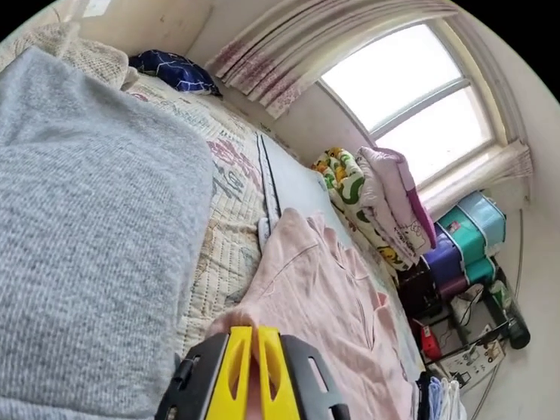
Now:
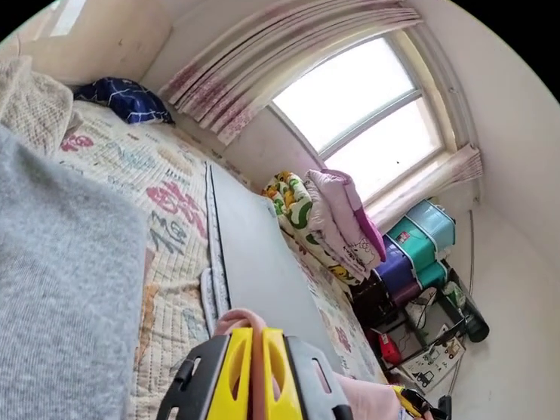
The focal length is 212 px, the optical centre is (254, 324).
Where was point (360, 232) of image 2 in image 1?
[412, 214]
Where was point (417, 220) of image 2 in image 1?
[469, 211]
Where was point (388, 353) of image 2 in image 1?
[428, 346]
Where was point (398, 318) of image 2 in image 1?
[441, 312]
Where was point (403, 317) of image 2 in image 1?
[447, 312]
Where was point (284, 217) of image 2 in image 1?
[334, 192]
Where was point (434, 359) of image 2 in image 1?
[473, 360]
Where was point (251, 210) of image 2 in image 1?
[303, 179]
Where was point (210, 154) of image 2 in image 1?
[259, 127]
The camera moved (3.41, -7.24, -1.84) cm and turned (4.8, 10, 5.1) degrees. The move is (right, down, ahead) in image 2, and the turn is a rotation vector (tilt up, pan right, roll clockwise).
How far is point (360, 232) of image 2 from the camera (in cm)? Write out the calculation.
In image 1: (412, 214)
Lens distortion: too large to triangulate
Depth ≈ 143.7 cm
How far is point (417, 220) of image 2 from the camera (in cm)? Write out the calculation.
In image 1: (469, 211)
Lens distortion: too large to triangulate
Depth ≈ 186.0 cm
